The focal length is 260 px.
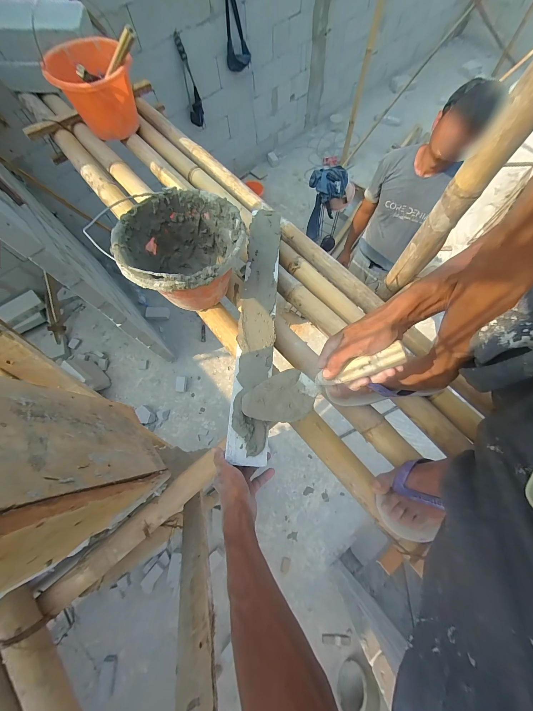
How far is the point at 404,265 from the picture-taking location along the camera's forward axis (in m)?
0.666

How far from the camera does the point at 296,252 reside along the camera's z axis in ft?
2.359

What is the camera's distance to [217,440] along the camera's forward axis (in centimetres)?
218.1

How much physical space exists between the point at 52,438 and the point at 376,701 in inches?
103.82

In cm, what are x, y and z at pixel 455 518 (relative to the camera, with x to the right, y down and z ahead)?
(19.0, 16.4, 26.0)

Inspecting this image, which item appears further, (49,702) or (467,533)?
(49,702)

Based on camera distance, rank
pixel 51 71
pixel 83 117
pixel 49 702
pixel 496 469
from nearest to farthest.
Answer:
pixel 496 469 < pixel 49 702 < pixel 51 71 < pixel 83 117

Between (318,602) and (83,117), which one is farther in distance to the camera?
(318,602)

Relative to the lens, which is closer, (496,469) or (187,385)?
(496,469)

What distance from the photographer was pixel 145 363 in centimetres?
249.7

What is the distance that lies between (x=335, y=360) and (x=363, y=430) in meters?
0.273

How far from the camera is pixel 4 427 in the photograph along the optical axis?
0.906 ft

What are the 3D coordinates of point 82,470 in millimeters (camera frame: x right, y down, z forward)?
(-235, 147, 331)

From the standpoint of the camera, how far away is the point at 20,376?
51.2 cm

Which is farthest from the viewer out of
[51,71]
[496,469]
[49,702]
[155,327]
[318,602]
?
[155,327]

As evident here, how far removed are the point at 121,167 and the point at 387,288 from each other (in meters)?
0.912

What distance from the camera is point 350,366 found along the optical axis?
1.183 feet

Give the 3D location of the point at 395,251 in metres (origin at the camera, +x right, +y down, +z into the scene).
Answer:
(0.732, -0.592, 1.472)

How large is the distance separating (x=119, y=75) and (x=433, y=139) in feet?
3.666

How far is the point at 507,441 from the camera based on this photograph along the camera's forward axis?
1.114 ft

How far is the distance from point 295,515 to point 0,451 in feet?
7.139

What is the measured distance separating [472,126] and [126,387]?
9.151 feet

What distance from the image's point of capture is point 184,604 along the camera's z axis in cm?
46.2
